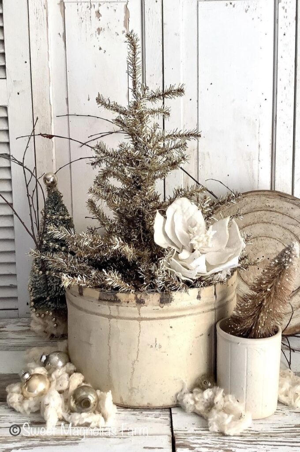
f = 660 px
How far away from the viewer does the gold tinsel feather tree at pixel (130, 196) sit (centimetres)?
96.4
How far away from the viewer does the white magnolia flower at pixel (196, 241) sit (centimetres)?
91.7
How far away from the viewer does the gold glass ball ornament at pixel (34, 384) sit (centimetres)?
94.3
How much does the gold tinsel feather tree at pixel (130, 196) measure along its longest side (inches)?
14.7
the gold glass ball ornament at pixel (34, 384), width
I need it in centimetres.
4.1
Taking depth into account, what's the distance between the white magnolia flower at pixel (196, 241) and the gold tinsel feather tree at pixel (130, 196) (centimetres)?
12.3
